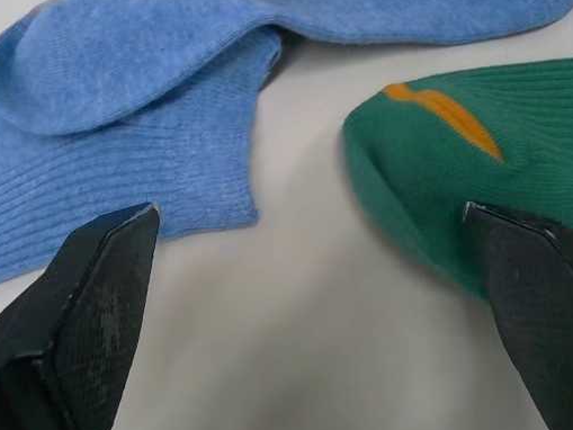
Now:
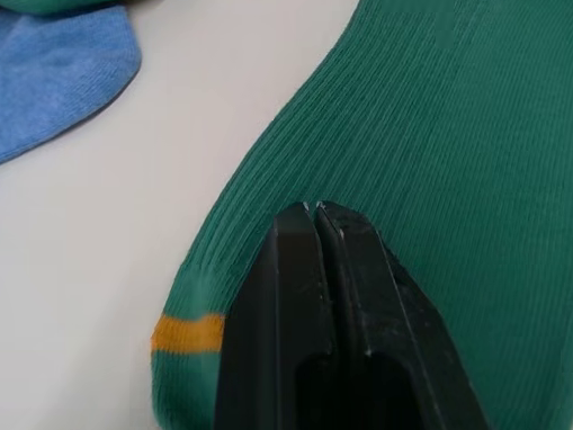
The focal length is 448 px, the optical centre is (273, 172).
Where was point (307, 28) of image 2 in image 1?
out of view
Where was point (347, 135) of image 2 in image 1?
out of view
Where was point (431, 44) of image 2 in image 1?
out of view
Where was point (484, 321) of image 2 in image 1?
out of view
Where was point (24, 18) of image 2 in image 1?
out of view
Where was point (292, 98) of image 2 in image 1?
out of view
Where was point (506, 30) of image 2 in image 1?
out of view
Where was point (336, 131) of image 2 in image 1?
out of view
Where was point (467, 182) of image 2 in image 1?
out of view
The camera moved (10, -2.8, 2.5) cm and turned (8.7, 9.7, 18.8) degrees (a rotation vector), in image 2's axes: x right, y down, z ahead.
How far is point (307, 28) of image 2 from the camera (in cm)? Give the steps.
In image 1: out of view, so can't triangulate
Estimated depth ≈ 14.7 cm
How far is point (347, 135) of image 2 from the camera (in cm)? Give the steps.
In image 1: out of view, so can't triangulate
Estimated depth ≈ 11.4 cm
